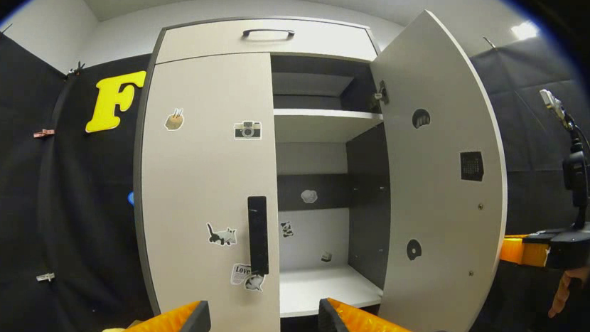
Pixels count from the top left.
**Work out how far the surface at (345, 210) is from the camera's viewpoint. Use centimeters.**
Around 73.1 cm.

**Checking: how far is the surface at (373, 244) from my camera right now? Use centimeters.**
Around 54.3 cm.

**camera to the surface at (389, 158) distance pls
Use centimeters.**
Around 47.5 cm.

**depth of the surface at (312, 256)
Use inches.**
Around 27.1 in.

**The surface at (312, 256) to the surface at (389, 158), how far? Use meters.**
Around 0.439 m.

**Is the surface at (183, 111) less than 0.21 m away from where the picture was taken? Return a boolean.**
False

